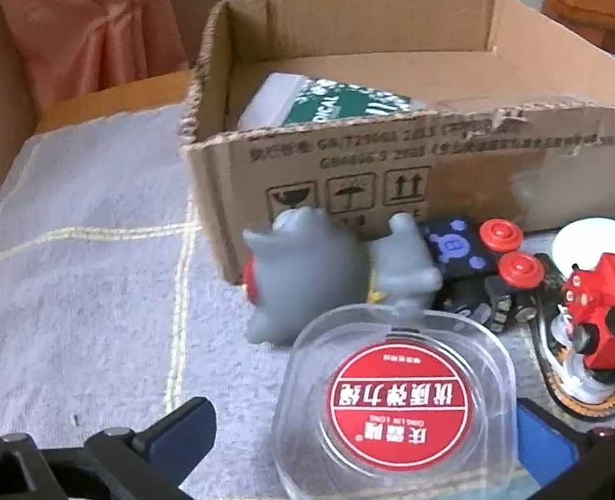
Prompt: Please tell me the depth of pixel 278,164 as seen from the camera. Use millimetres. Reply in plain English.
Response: Pixel 278,164 has a depth from the camera of 180 mm.

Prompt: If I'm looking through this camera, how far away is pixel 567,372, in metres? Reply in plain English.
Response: Pixel 567,372 is at a depth of 0.164 m.

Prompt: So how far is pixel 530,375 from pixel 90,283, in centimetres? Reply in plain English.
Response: The actual distance between pixel 530,375 and pixel 90,283 is close to 21.4 cm.

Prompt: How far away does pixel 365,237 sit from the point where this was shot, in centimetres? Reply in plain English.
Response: The distance between the lens and pixel 365,237 is 21.5 cm.

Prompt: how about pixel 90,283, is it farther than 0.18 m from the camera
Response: yes

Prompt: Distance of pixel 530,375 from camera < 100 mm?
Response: no

